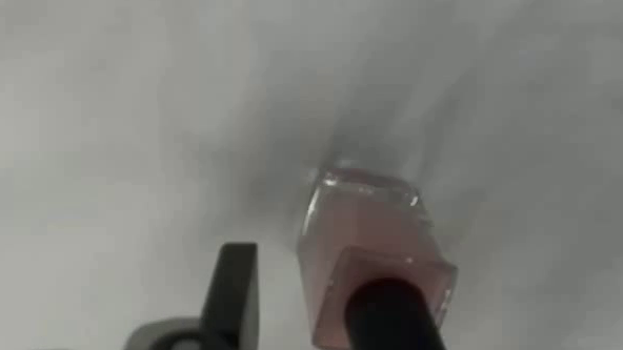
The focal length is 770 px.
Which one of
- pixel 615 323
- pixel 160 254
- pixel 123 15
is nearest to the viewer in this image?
pixel 123 15

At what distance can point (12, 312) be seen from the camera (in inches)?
8.20

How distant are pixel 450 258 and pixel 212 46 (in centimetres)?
8.7

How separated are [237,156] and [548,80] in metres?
0.081

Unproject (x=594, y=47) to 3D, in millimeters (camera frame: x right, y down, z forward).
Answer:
(70, -32, 191)

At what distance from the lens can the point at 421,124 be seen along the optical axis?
196 millimetres

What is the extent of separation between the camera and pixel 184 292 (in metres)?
0.211

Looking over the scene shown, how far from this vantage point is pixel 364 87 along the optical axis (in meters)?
0.191

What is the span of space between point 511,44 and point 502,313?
3.14 inches

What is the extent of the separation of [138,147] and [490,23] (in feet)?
0.301

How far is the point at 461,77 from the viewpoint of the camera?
0.192m

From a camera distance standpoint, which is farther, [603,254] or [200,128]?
[603,254]

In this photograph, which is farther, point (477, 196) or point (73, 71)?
point (477, 196)

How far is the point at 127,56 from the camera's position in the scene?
183 mm

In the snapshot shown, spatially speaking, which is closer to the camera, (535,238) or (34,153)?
(34,153)

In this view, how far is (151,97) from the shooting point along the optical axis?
0.614ft

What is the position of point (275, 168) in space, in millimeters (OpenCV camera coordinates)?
(-9, -2, 198)

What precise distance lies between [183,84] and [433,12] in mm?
62

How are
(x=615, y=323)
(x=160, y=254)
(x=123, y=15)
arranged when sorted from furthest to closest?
(x=615, y=323)
(x=160, y=254)
(x=123, y=15)

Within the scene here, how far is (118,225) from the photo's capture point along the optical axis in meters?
0.201

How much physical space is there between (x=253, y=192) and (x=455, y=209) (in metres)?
0.054

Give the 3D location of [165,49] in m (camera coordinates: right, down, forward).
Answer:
(-0.035, -0.030, 0.183)

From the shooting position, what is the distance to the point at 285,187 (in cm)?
20.0
